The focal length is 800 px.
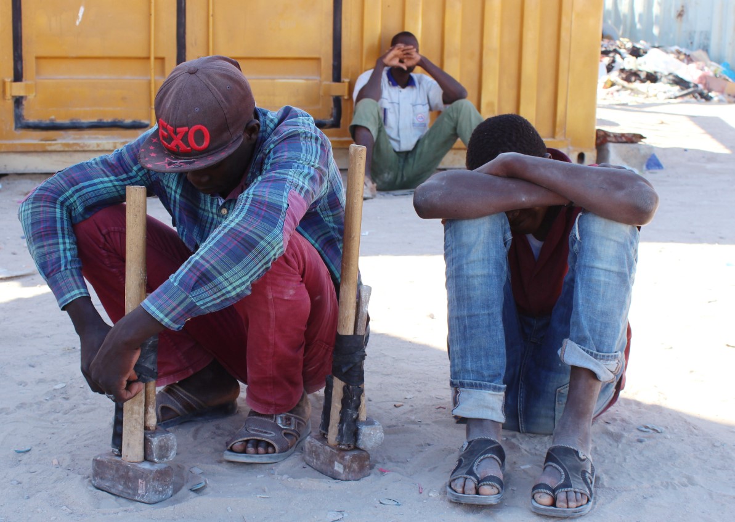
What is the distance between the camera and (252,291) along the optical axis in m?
2.11

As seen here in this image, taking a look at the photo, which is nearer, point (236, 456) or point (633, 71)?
point (236, 456)

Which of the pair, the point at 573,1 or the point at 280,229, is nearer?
the point at 280,229

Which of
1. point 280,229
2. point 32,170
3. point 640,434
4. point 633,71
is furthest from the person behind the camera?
point 633,71

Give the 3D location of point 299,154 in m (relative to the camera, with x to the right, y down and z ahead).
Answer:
(-0.18, -0.28, 2.11)

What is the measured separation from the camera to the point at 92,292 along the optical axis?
413 centimetres

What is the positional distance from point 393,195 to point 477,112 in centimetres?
98

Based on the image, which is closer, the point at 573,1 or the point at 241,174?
the point at 241,174

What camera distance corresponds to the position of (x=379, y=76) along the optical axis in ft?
21.9

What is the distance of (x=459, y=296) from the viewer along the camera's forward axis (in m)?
2.16

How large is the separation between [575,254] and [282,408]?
0.94 meters

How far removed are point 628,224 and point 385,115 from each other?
4.94 meters

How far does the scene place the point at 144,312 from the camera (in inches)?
74.2

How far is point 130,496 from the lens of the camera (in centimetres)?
205

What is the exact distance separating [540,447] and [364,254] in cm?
253

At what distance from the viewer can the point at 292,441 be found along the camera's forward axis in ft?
7.66

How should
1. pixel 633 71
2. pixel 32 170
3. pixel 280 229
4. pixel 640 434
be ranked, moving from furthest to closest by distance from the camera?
1. pixel 633 71
2. pixel 32 170
3. pixel 640 434
4. pixel 280 229

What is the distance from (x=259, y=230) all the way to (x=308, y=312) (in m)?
0.39

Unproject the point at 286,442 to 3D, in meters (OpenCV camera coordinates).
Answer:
(-0.23, 0.52, 2.29)

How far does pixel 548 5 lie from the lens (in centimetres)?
714

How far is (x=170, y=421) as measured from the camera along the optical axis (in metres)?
2.52

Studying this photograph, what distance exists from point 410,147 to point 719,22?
10931mm

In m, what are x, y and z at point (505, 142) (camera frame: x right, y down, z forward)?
(0.40, -0.34, 2.30)
